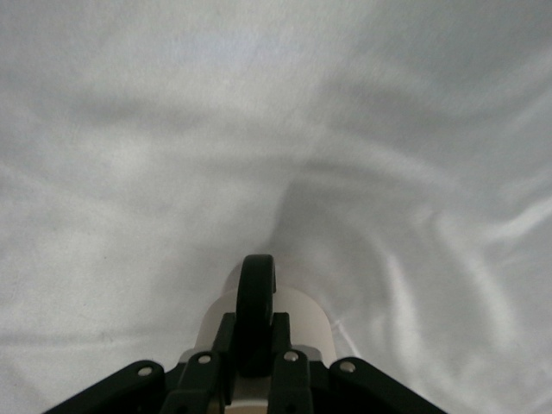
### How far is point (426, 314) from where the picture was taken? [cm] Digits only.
23.5

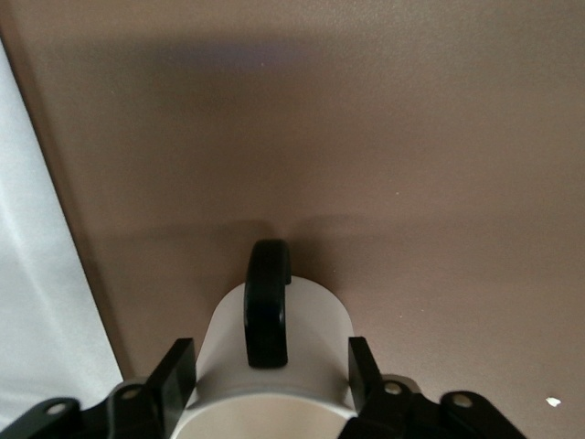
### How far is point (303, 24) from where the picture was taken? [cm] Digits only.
15.5

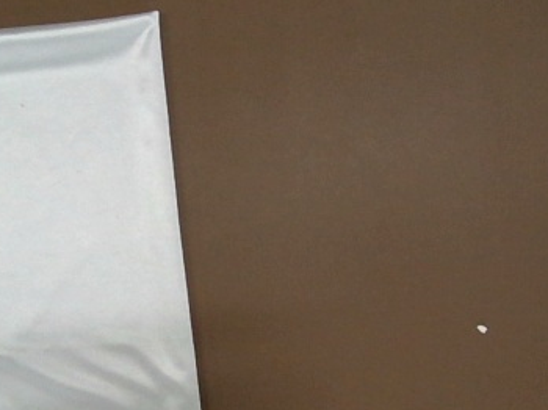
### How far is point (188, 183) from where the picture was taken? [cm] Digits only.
63.0

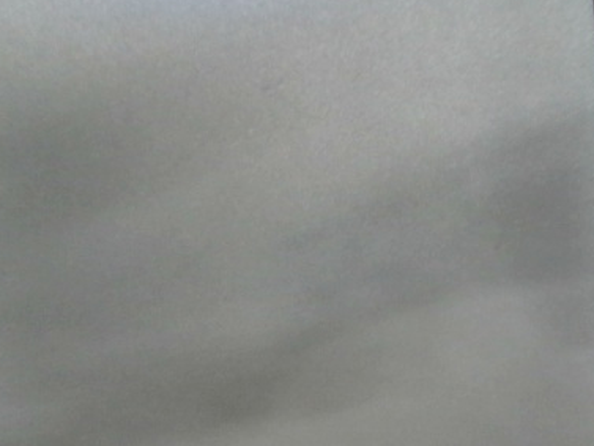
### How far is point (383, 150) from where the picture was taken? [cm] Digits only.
19.9

